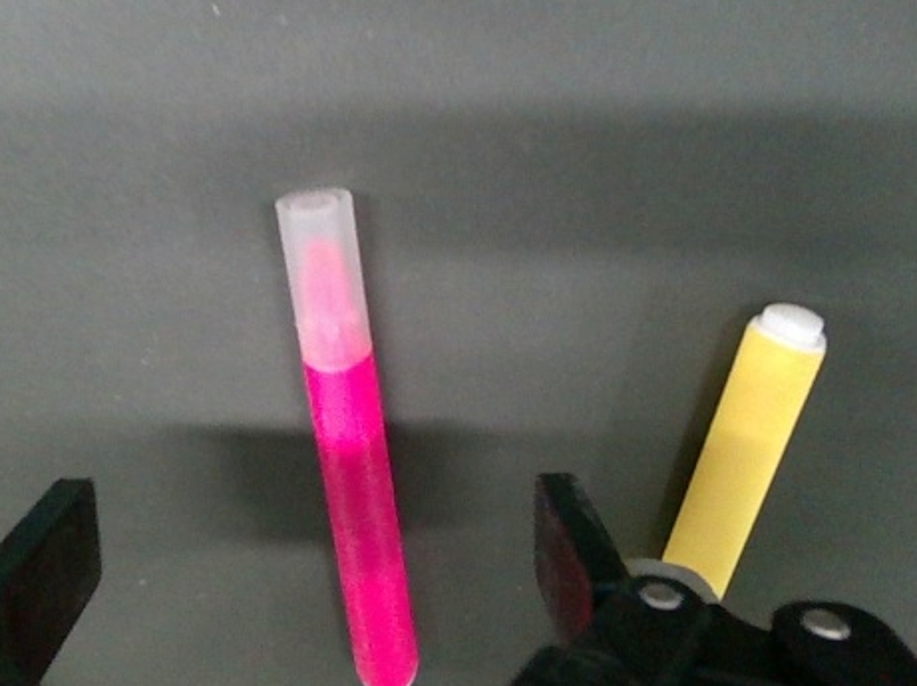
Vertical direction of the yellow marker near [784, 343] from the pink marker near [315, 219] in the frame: down
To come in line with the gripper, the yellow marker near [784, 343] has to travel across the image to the left.
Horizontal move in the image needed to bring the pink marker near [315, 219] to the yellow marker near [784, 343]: right.
